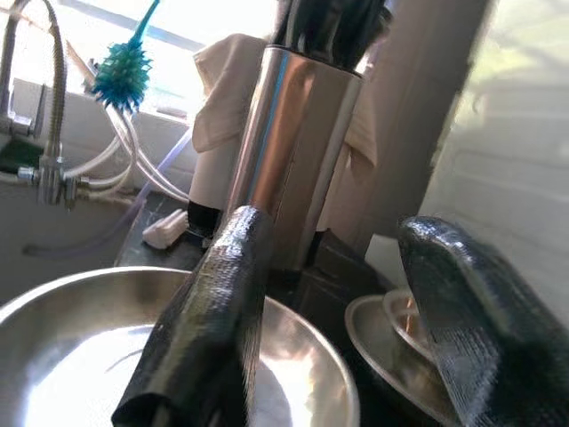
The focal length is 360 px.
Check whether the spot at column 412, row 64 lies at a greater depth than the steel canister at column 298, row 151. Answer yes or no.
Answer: Yes
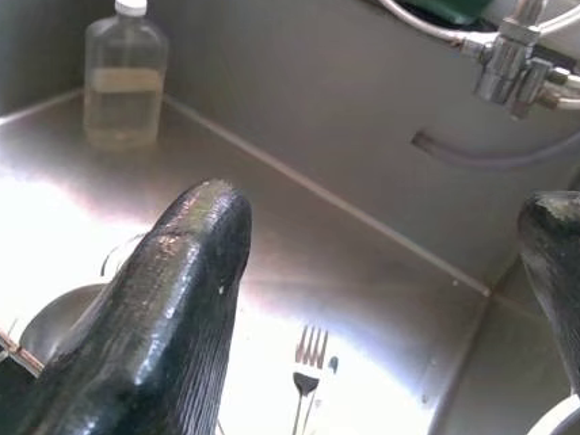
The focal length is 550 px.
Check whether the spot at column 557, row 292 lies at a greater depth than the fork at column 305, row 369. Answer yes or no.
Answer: No
